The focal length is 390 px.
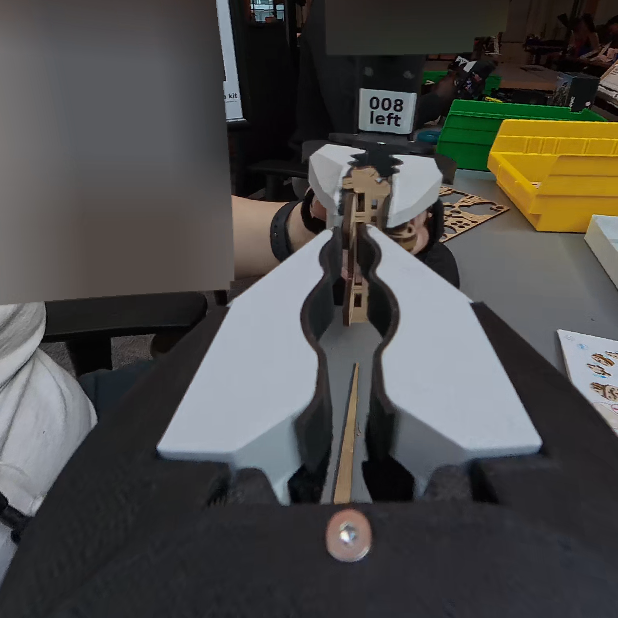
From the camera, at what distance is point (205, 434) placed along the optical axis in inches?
2.84

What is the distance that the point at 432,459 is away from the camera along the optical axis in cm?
6.9

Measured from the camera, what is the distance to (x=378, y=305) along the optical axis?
10.2 centimetres

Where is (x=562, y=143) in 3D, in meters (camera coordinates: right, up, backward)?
(0.405, 0.264, -0.548)

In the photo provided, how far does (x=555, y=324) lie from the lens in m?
0.319

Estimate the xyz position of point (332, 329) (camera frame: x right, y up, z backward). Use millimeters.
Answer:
(23, -14, -333)

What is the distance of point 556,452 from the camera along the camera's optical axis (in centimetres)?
6.2

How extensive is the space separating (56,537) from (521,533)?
6.2 cm

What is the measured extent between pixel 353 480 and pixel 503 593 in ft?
0.634

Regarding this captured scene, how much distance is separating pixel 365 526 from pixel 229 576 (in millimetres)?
17

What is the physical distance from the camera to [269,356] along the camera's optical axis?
8.5 cm

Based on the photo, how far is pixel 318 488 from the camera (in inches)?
3.52

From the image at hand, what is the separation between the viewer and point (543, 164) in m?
0.566

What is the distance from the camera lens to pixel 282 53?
4.376 ft

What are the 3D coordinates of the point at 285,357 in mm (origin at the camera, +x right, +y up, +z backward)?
(-4, -9, -84)
